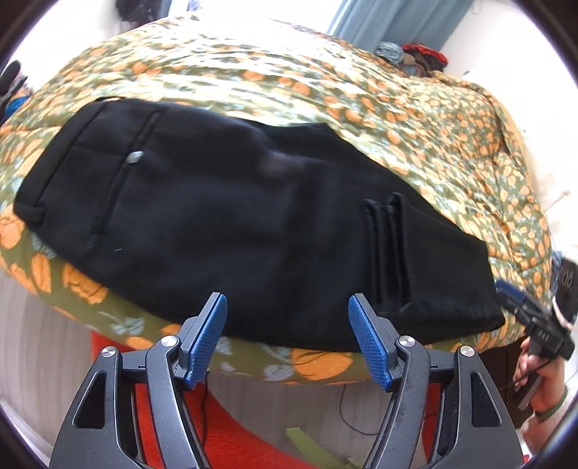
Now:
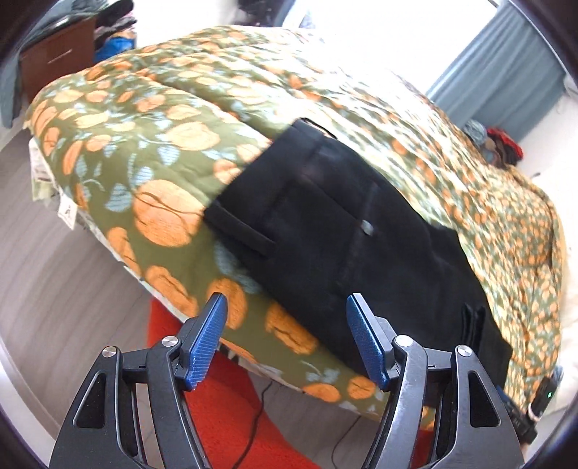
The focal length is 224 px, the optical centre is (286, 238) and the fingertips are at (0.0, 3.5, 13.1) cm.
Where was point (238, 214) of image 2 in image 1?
[24, 201]
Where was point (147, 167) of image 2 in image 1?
[4, 200]
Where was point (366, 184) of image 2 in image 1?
[145, 120]
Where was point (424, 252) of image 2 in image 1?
[249, 154]
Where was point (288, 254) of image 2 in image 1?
[57, 214]
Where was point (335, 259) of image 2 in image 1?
[99, 201]
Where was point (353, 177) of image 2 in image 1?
[128, 121]
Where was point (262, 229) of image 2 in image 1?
[38, 204]
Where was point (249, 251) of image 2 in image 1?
[33, 224]
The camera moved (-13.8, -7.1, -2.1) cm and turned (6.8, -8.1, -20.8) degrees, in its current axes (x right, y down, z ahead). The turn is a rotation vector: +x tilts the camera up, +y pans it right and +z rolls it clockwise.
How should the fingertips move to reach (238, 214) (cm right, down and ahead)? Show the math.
Same point in image 1: (24, 201)
Lens distortion: too large to triangulate
Estimated depth ≈ 13.5 cm
Right of the camera = (x - centre x) * depth / focal length = (238 - 286) * 13.5 / 224 = -2.9 cm
Down from the camera = (y - centre y) * depth / focal length = (214 - 238) * 13.5 / 224 = -1.4 cm
Offset = (right, down, depth) - fingertips = (-2.9, -1.4, 13.5) - (0.0, 3.5, 13.1) = (-2.9, -4.9, 0.4) cm
Would closing now pinch that exact spot? no
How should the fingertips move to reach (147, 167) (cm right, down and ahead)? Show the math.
Same point in image 1: (4, 200)
Lens distortion: too large to triangulate
Estimated depth ≈ 14.3 cm
Right of the camera ≈ -10.8 cm
Down from the camera ≈ -5.6 cm
Offset = (right, down, depth) - fingertips = (-10.8, -5.6, 14.3) - (0.0, 3.5, 13.1) = (-10.8, -9.1, 1.2) cm
Would closing now pinch that exact spot? no
